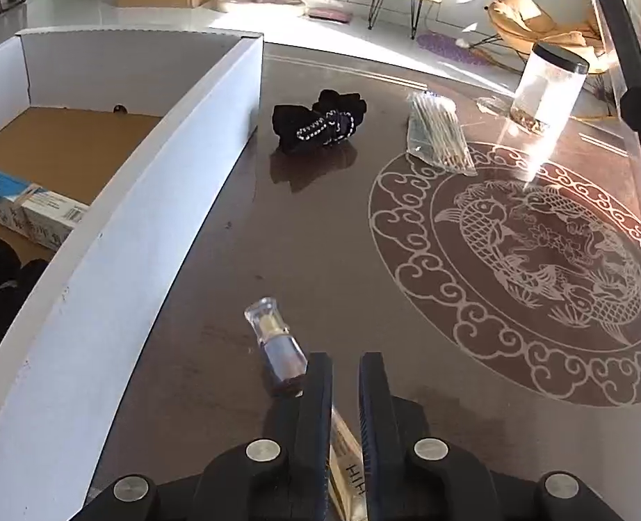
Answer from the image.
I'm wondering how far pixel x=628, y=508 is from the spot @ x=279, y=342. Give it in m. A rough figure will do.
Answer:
0.26
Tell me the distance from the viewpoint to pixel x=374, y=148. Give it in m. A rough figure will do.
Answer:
0.43
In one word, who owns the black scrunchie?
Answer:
Unknown
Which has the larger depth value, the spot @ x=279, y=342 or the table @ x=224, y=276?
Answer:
table
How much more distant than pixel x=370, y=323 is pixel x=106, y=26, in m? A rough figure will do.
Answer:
0.07
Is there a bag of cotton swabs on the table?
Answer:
Yes, a clear bag of cotton swabs is lying on the table.
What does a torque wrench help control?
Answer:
How tightly a fastener is turned
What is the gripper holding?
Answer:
Nothing that can be seen
